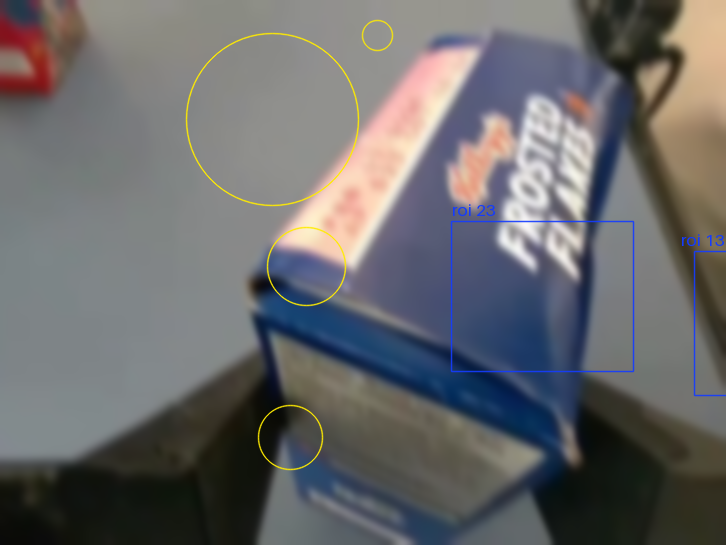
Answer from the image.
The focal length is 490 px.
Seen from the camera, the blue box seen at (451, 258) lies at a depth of 70 millimeters.
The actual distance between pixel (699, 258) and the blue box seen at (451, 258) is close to 243 millimeters.
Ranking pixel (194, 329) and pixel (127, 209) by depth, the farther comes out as pixel (127, 209).
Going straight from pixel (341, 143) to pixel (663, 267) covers 182 millimeters.
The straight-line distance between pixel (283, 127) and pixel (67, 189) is 122 millimeters.
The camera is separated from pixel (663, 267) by 251 millimeters.
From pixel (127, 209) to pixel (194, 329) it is 81 millimeters.
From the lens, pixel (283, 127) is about 288 millimeters away.
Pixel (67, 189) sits 255 millimeters from the camera.
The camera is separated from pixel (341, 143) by 284 millimeters.
